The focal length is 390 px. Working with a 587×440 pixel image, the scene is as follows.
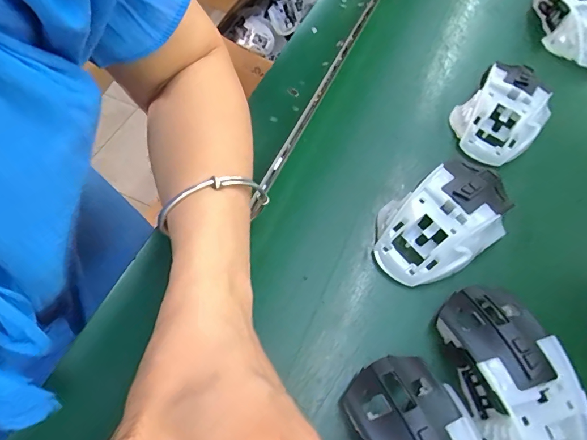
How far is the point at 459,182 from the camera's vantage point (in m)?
0.264

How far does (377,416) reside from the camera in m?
0.207

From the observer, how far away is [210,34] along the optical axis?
0.279 m

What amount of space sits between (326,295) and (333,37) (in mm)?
259

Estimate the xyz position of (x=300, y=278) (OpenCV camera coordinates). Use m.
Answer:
(0.005, 0.040, 0.267)

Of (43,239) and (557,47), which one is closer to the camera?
(43,239)

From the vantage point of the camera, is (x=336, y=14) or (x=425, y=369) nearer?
(x=425, y=369)

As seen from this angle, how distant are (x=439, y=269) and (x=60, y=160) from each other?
22.6cm

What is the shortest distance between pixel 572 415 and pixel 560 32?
1.142 feet

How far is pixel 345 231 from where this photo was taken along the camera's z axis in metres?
0.286

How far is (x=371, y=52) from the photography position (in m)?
0.838

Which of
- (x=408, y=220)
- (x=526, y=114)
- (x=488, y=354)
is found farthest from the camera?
(x=526, y=114)

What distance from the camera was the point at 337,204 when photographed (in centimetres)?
30.1

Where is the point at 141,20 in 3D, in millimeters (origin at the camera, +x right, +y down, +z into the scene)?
(-81, -107, 209)

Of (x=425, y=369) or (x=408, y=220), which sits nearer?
(x=425, y=369)

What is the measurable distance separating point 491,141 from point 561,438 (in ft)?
0.696

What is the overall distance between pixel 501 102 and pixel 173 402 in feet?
1.049

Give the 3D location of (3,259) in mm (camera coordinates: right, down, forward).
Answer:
(-140, 19, 188)

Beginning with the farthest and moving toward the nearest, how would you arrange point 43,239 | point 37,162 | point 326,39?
point 326,39 → point 43,239 → point 37,162

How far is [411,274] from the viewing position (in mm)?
261

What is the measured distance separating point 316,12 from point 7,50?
1.046 ft

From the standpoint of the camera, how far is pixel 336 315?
0.257m

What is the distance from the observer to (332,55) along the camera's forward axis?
369 millimetres
